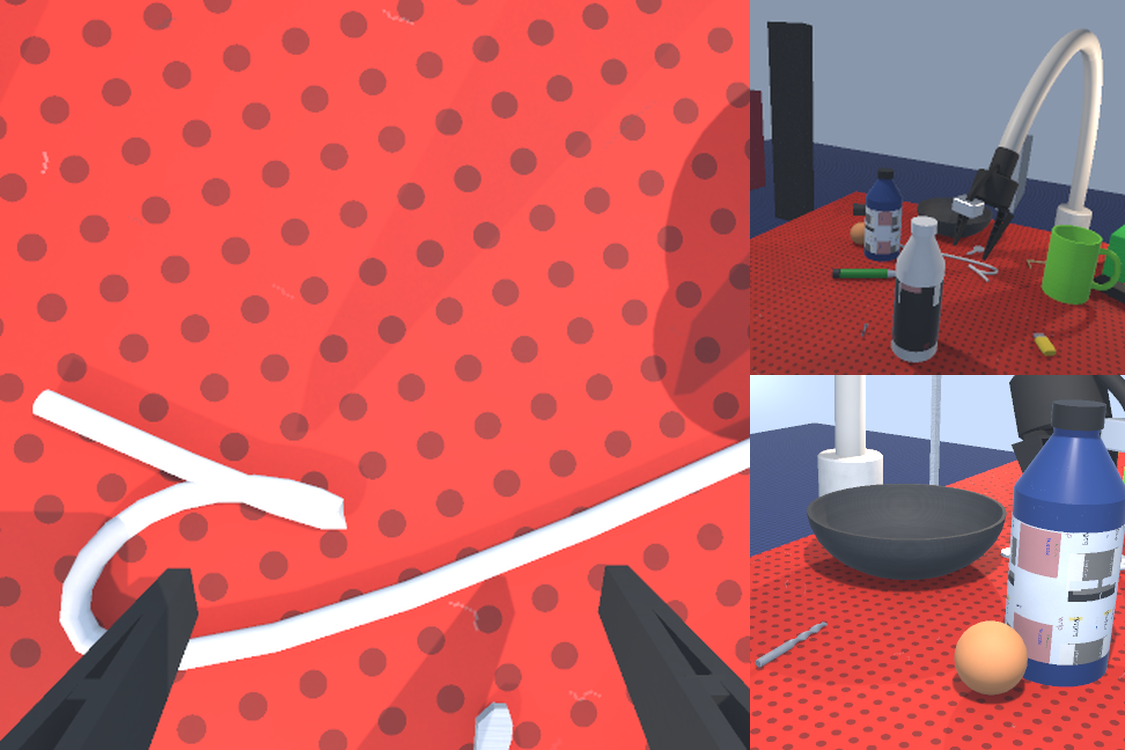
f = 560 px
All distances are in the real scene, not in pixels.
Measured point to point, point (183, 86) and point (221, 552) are 9.0 cm apart.
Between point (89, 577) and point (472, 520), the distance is 7.1 cm.
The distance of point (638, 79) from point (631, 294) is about 4.4 cm.
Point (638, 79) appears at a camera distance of 11.2 cm.
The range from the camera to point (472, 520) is 10.9 cm.
